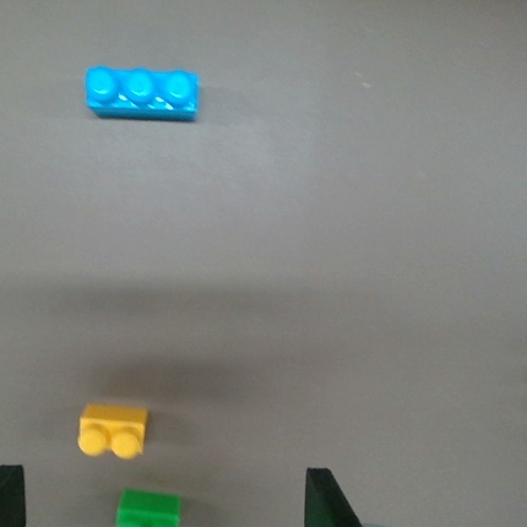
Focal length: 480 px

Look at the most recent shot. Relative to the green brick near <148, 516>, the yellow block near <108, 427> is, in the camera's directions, 1.5 inches left, 3.8 inches up and 0.7 inches back.
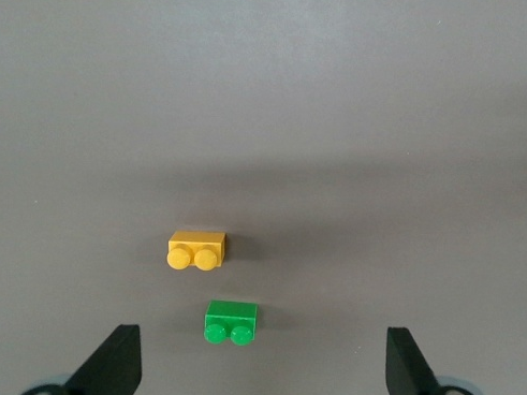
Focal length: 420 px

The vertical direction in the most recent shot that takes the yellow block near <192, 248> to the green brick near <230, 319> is down.
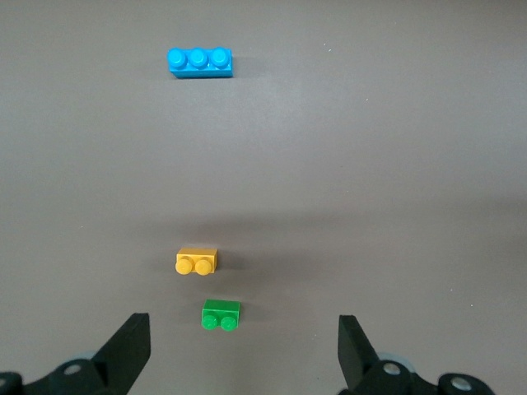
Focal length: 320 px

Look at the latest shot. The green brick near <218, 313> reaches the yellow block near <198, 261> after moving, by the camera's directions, 1.2 inches left, 3.6 inches up and 0.7 inches back.
